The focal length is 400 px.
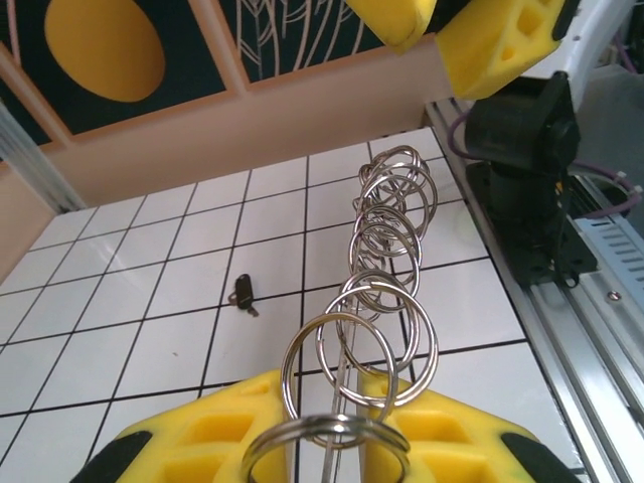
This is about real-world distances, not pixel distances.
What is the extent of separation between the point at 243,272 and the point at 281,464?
1.422 ft

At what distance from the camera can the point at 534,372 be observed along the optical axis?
310mm

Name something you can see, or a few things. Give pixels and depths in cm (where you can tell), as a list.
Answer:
- rings [395,192]
- dark-headed key [242,296]: 44.7 cm

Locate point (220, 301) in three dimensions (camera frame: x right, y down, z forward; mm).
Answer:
(-115, 67, 461)

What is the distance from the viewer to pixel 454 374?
0.326m

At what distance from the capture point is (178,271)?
52.3cm

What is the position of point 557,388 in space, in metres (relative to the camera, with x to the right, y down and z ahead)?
(0.179, 0.109, 0.297)

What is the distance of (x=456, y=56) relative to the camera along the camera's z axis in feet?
0.517

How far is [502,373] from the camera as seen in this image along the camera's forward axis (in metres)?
0.316

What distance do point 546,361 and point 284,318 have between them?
0.242 metres

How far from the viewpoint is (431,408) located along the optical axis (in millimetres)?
72

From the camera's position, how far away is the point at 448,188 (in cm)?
49.9

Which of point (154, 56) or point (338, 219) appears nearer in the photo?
point (338, 219)

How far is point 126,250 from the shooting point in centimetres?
59.4

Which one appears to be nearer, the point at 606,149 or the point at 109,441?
the point at 109,441

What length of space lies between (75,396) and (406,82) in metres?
0.631

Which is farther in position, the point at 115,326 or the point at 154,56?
the point at 154,56

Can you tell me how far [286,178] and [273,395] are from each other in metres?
0.559
